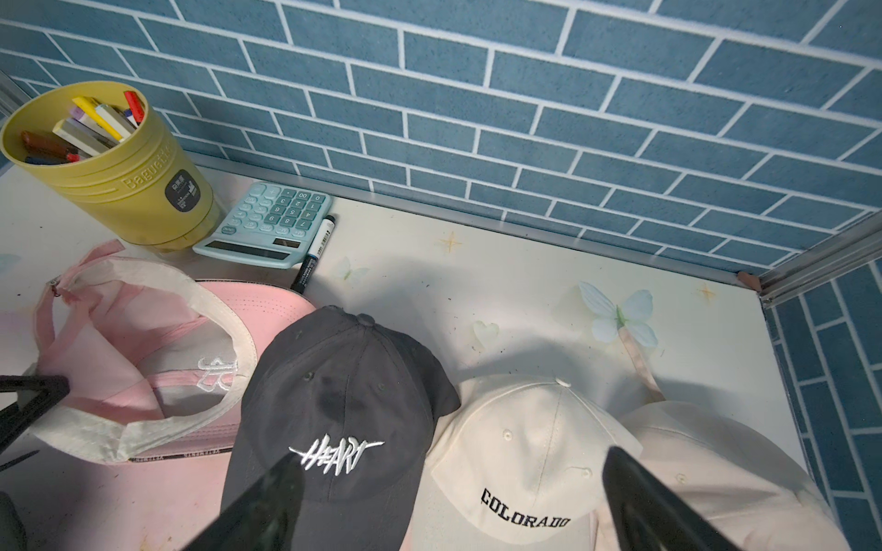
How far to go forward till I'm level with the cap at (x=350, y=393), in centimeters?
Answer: 13.2 centimeters
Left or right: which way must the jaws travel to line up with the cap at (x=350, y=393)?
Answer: left
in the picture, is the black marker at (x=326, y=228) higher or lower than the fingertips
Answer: higher
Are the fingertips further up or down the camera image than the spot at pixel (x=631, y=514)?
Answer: up
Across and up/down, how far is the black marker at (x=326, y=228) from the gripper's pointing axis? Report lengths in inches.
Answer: left: 6.7 inches and down: 1.6 inches
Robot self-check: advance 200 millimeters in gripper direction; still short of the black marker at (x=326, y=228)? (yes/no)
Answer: yes
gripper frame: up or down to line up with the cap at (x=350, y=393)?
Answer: down
